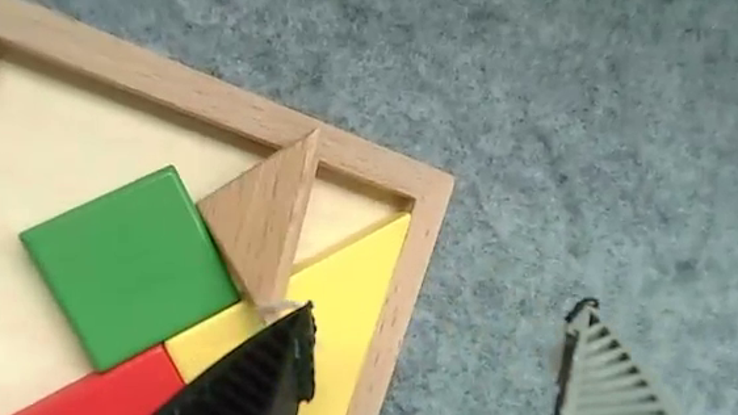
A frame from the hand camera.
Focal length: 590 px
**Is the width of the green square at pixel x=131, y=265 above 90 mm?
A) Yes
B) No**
B) No

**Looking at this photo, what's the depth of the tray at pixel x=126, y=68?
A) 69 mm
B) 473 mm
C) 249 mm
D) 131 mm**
D) 131 mm

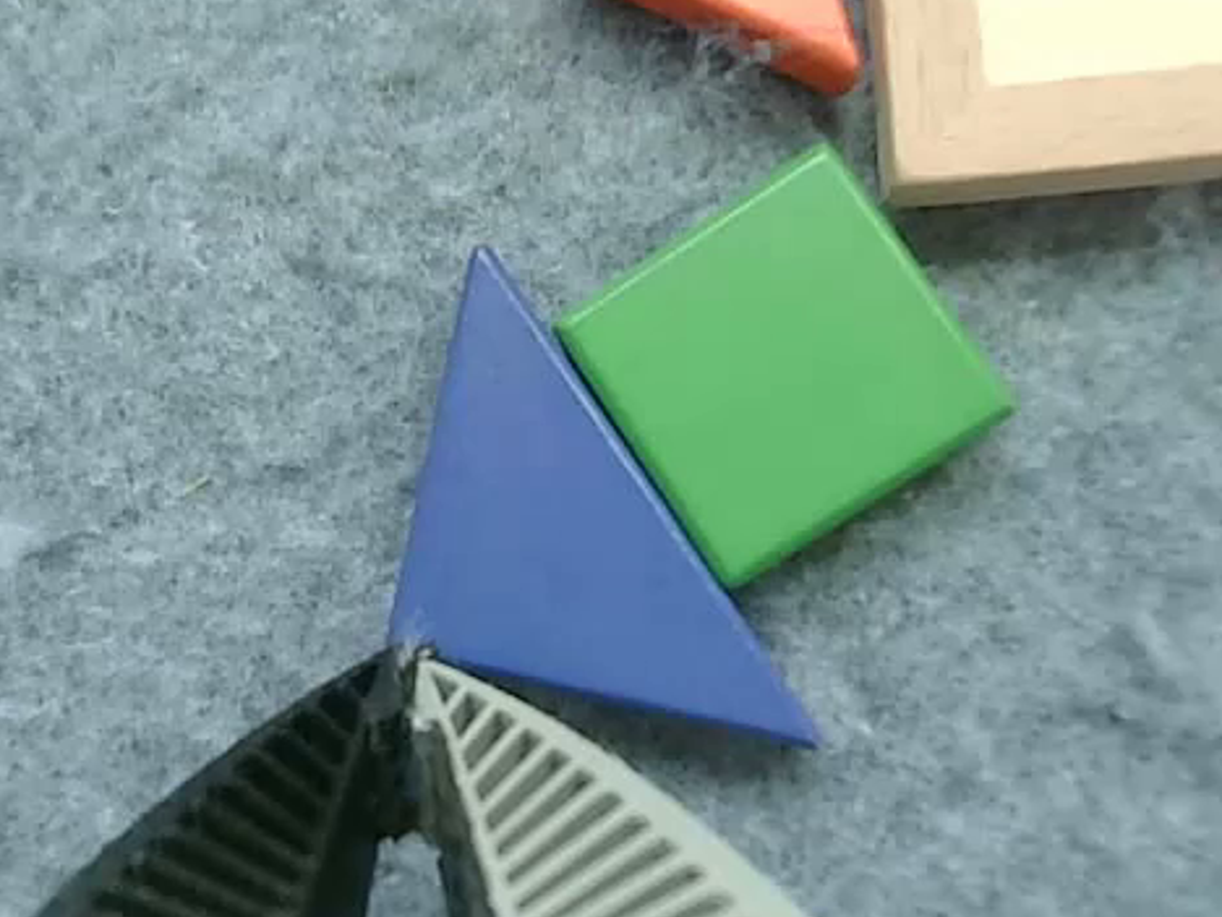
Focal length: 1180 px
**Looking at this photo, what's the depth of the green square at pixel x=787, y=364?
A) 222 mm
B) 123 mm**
B) 123 mm

